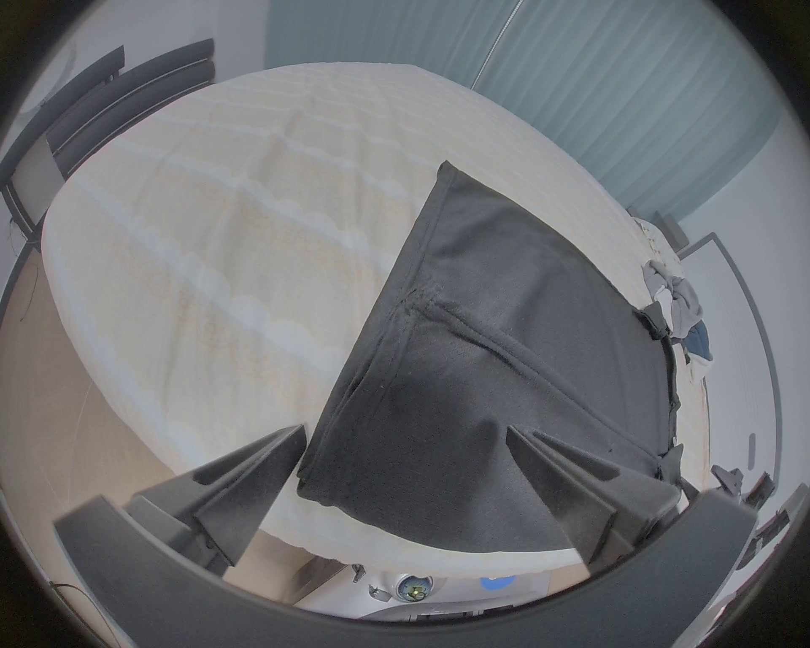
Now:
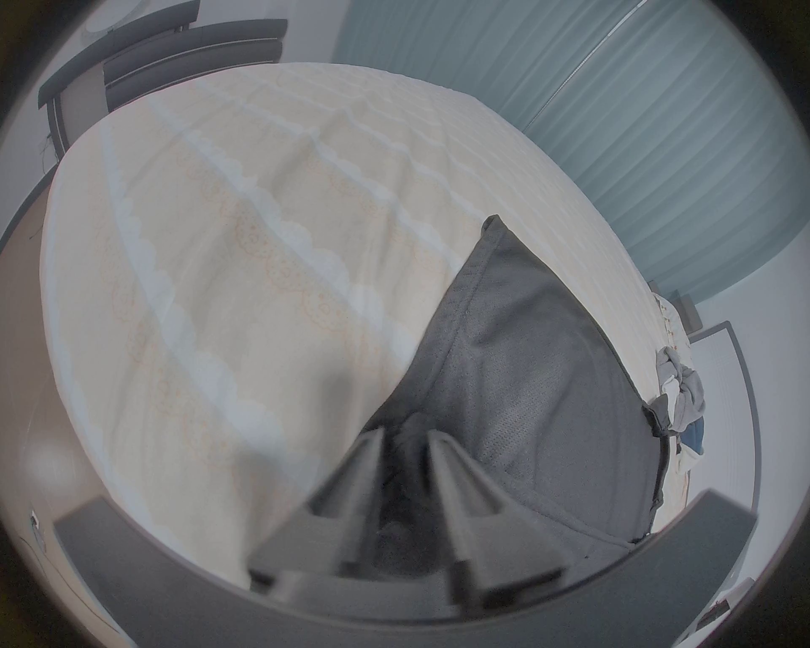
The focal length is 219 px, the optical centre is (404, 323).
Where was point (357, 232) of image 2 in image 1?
[334, 195]
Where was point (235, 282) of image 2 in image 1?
[252, 246]
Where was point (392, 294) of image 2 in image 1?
[372, 231]
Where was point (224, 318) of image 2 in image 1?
[250, 270]
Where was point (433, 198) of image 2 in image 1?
[390, 160]
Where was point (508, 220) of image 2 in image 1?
[458, 164]
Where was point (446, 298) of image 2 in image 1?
[415, 228]
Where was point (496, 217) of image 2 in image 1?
[446, 162]
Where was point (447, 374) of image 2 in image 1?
[427, 277]
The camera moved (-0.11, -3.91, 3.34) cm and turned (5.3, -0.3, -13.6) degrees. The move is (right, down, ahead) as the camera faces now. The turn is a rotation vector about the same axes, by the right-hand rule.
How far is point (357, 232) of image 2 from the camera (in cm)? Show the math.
Match in image 1: (334, 195)
Lens distortion: too large to triangulate
Depth ≈ 12.7 cm
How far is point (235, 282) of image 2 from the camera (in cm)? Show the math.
Match in image 1: (252, 246)
Lens distortion: too large to triangulate
Depth ≈ 8.8 cm
